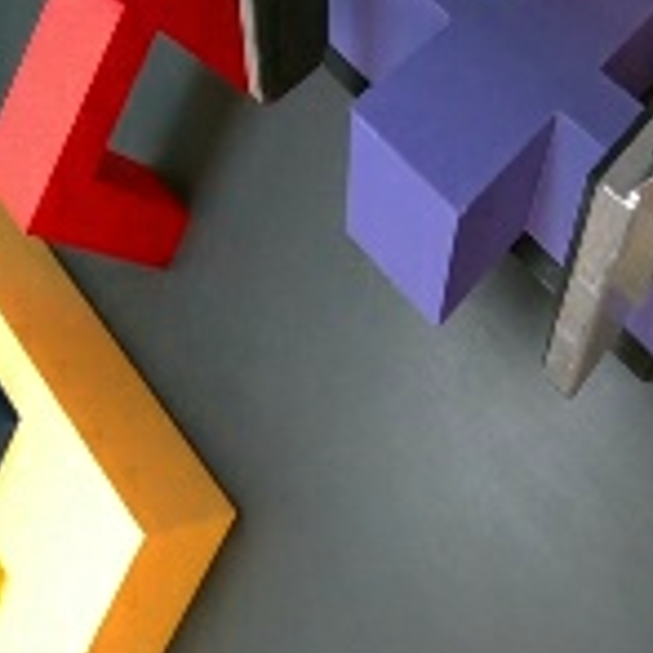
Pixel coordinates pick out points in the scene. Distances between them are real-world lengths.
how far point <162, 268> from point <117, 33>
Around 8.6 centimetres, point to point.

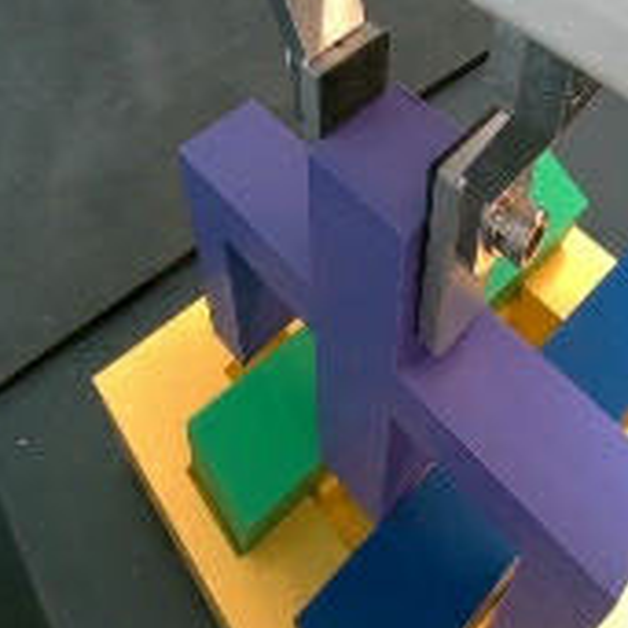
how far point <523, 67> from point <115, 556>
Around 25.2 centimetres, point to point.

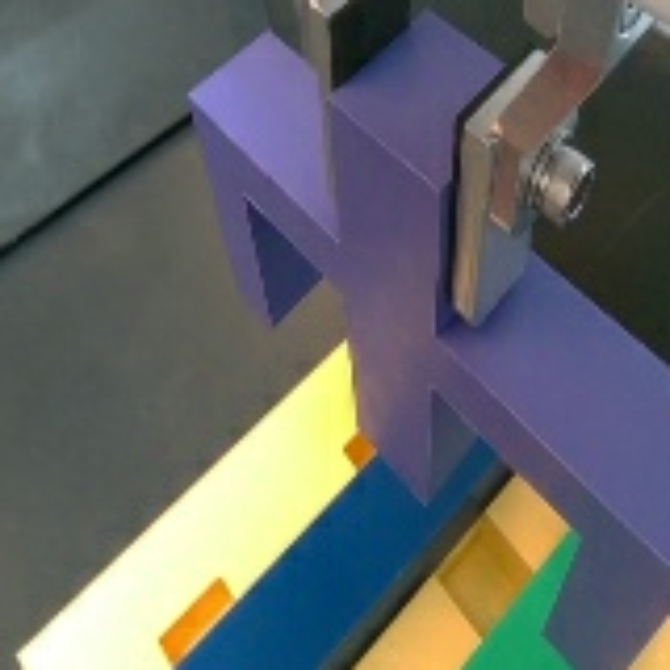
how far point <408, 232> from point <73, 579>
Around 28.9 centimetres, point to point.

